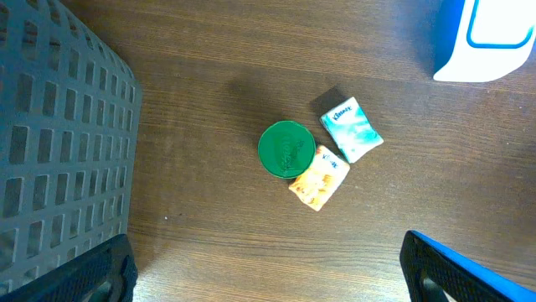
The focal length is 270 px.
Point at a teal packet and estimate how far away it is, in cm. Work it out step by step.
Position in the image: (345, 122)
Opposite edges: (336, 107), (366, 152)
Size in the image = sqrt((366 - 336)^2 + (152 - 107)^2) = 54 px
True size: about 7.2 cm
Distance = focal length * true size / size in the image = 270 * 7.2 / 54 = 36.0 cm
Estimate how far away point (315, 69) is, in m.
0.39
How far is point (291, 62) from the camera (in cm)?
39.5
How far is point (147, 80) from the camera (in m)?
0.40
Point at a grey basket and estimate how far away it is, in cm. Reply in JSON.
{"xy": [71, 91], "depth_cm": 24.2}
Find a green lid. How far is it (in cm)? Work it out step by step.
Position in the image: (287, 146)
Opposite edges: (266, 129), (306, 169)
Size in the image = sqrt((306 - 266)^2 + (169 - 129)^2) = 57 px
True size: about 6.4 cm
Distance = focal length * true size / size in the image = 270 * 6.4 / 57 = 30.3 cm
